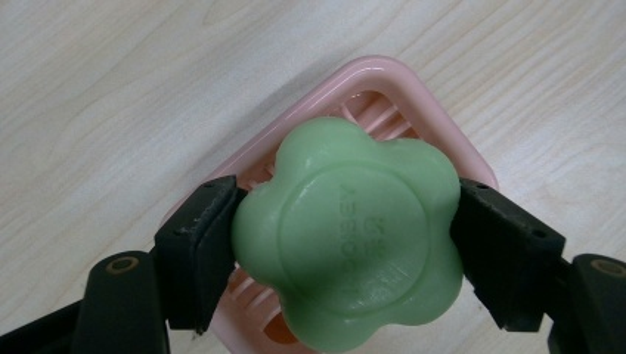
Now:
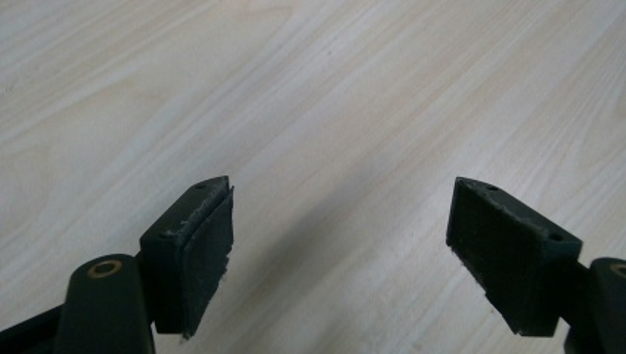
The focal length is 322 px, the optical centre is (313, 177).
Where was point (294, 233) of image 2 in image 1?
out of view
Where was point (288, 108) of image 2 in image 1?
out of view
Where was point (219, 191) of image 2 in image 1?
on the gripper
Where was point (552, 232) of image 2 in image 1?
on the gripper
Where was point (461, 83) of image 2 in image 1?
out of view
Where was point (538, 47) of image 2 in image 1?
out of view
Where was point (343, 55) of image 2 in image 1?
out of view
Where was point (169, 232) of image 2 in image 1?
on the gripper
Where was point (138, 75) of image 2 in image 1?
out of view
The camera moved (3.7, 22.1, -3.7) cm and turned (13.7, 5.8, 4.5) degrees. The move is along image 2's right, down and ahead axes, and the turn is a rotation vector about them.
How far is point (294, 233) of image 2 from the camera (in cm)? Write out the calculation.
In image 1: out of view, so can't triangulate
Depth ≈ 14.4 cm
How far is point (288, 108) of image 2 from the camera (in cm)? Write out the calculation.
In image 1: out of view, so can't triangulate
Depth ≈ 15.7 cm
